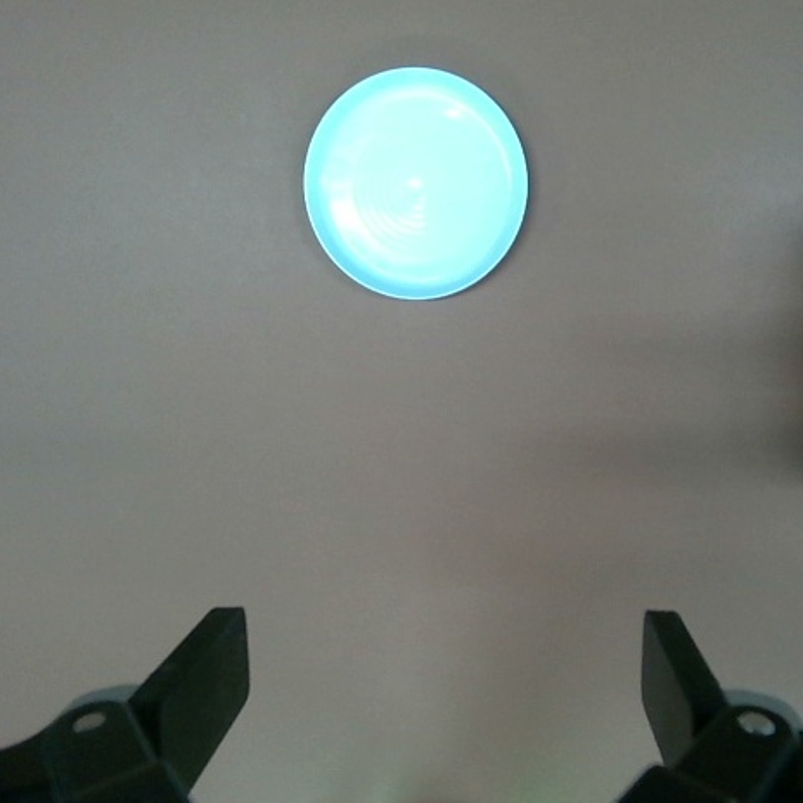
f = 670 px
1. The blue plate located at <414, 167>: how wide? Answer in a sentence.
I'd estimate 0.184 m.
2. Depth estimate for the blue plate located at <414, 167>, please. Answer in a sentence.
It's about 0.561 m away.
